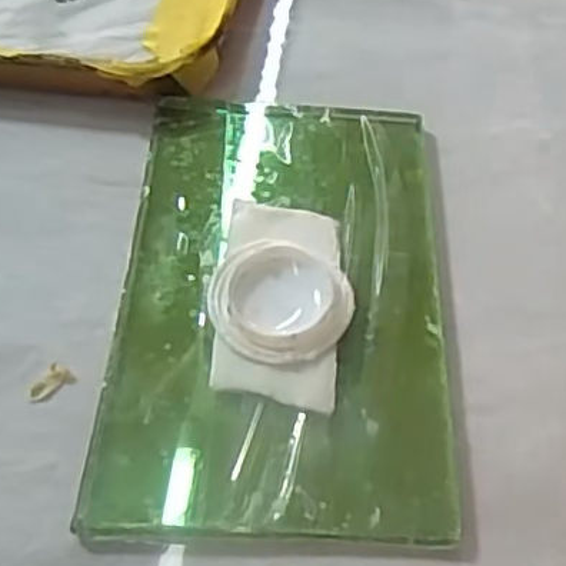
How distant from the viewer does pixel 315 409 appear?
157 millimetres

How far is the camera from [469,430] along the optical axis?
6.36 inches

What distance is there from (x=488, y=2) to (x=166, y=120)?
9.5 centimetres

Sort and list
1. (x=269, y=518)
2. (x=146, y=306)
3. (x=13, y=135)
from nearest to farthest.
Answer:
(x=269, y=518), (x=146, y=306), (x=13, y=135)

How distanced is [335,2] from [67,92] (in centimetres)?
7.6

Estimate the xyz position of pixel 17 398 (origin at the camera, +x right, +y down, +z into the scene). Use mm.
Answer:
(-53, 23, 166)

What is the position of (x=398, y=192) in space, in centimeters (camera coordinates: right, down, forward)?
(2.6, -2.0, 18.9)

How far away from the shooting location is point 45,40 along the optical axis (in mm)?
218

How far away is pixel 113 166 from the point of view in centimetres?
19.9

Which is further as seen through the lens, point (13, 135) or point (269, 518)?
point (13, 135)

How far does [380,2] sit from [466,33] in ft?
0.08

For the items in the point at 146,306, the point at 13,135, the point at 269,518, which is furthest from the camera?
the point at 13,135

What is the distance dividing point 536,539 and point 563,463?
16 mm

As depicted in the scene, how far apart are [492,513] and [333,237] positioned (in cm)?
6.4

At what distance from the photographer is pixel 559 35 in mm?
222

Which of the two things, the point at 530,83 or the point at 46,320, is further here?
the point at 530,83

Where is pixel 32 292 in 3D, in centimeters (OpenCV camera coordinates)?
(-5.4, 0.2, 18.1)

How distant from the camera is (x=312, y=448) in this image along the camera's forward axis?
0.506ft

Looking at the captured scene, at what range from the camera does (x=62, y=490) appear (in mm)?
156

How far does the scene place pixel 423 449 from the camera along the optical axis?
0.507 feet

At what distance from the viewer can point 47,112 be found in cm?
20.9

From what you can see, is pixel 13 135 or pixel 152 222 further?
pixel 13 135

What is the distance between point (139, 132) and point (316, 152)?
0.04m
